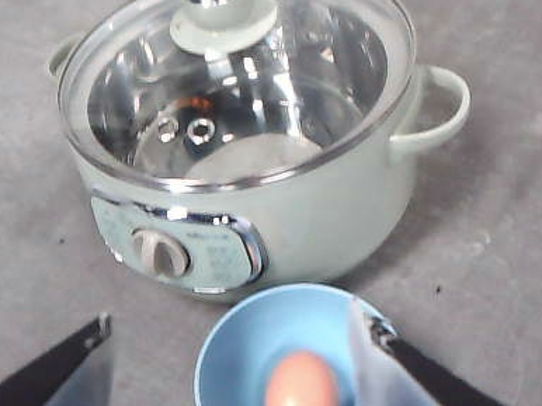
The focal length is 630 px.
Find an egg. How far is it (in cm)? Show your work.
Location: (302, 389)
Edges: (264, 401), (337, 401)
Apparent size = 337 - 264 = 73 px
Real size ≈ 4.3 cm
Depth = focal length * real size / apparent size = 630 * 4.3 / 73 = 37.1 cm
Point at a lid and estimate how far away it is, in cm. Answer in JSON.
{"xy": [236, 76], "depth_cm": 50.3}
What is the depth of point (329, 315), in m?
0.397
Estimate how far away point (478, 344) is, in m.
0.410
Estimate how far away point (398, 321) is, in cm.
43.0
